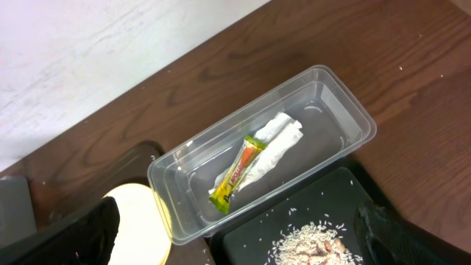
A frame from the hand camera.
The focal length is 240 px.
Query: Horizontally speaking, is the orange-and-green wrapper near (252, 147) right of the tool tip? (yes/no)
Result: Yes
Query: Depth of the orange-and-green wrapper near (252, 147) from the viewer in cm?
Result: The camera is separated from the orange-and-green wrapper near (252, 147) by 42.3 cm.
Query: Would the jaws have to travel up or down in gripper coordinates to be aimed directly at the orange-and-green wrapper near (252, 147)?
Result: In gripper coordinates, the vertical direction toward the orange-and-green wrapper near (252, 147) is down.
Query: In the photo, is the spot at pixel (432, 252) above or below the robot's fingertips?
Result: The spot at pixel (432, 252) appears below the robot's fingertips in the photo.
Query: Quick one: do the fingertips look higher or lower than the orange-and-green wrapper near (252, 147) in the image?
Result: In the image, the fingertips appear lower than the orange-and-green wrapper near (252, 147).
